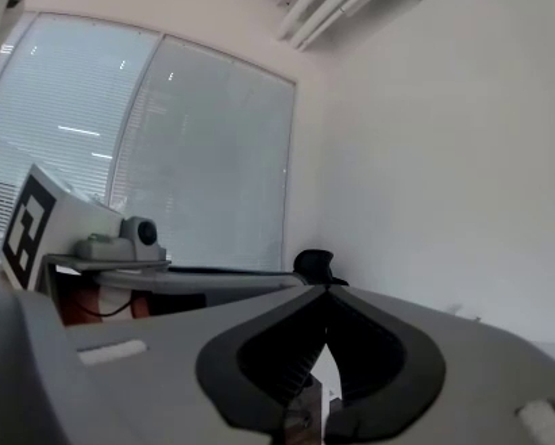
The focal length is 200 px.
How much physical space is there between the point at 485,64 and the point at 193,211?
5.537 feet

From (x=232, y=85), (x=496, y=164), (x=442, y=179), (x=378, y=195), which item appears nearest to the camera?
(x=496, y=164)

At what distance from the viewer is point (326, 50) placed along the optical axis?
1.498 meters

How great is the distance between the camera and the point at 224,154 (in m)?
1.258

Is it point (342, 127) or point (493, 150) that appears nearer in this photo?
point (493, 150)

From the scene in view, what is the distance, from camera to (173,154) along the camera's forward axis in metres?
1.140

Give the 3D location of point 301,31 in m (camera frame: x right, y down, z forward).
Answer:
(0.112, -1.497, 1.202)

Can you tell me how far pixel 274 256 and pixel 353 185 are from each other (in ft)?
2.330

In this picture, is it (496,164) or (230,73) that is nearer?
(496,164)

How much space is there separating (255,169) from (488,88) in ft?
4.471

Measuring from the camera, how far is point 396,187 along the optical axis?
0.934 meters

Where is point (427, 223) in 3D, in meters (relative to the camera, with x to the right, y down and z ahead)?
(0.678, 0.028, 0.779)

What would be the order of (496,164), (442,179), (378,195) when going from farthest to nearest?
1. (378,195)
2. (442,179)
3. (496,164)

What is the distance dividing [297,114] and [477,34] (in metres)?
1.284

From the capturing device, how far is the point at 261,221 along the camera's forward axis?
138.1 centimetres

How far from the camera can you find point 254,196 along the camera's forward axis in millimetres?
1354

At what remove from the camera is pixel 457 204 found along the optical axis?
2.118 ft

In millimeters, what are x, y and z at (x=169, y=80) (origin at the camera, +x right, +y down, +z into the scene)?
(-726, -840, 1073)

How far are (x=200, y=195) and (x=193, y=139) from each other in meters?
0.336

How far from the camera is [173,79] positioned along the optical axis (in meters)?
1.082

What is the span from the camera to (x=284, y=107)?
139.1 cm

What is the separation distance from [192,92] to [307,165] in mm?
942
